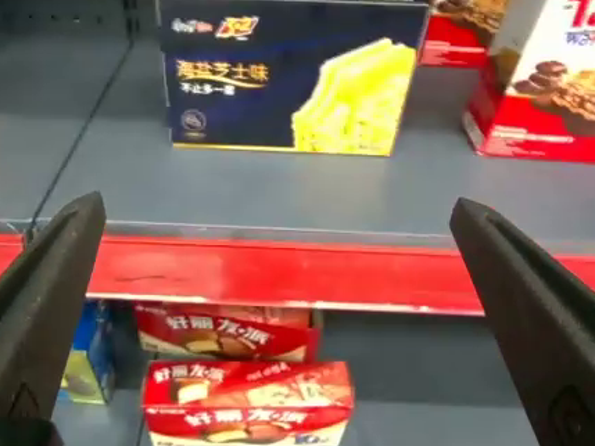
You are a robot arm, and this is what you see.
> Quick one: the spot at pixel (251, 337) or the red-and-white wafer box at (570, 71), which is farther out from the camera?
spot at pixel (251, 337)
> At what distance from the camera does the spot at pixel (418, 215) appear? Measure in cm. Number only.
30.1
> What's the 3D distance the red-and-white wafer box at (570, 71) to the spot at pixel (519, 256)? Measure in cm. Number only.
26.9
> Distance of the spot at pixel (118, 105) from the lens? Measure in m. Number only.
0.359
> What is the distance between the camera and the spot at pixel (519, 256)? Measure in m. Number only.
0.103
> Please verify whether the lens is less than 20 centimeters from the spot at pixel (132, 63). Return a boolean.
false
